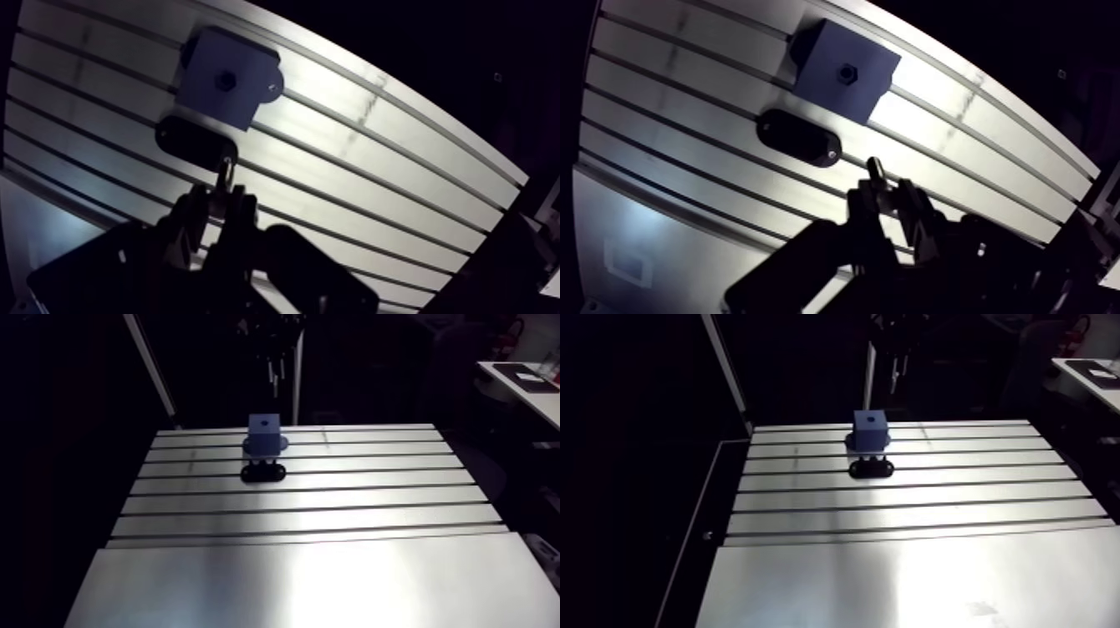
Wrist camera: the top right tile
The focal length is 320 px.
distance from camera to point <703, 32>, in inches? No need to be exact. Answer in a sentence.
The distance from the camera to point <703, 32> is 12 inches.

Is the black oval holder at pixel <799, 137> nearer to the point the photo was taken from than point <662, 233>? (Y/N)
Y

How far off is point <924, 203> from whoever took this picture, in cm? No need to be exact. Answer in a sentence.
In camera coordinates, point <924, 203> has a depth of 15 centimeters.

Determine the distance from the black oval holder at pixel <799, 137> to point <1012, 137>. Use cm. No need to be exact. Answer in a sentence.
From the black oval holder at pixel <799, 137> to point <1012, 137> it is 28 centimeters.

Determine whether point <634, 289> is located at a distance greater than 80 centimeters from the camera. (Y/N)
N

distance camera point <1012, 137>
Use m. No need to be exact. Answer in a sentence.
From the lens, point <1012, 137> is about 0.38 meters away.

